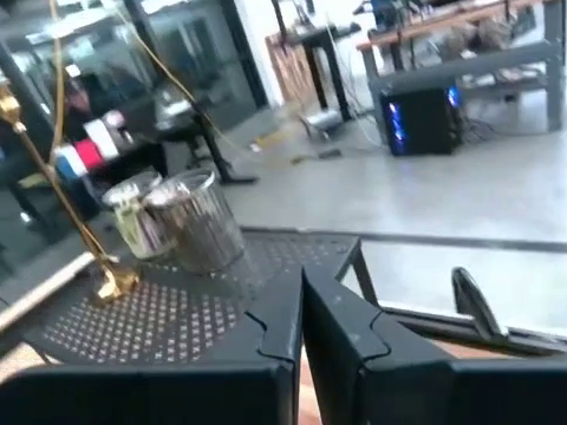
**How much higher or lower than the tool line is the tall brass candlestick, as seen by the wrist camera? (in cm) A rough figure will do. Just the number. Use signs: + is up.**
-18

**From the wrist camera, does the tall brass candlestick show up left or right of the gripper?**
left

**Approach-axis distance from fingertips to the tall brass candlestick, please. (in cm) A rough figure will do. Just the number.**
30

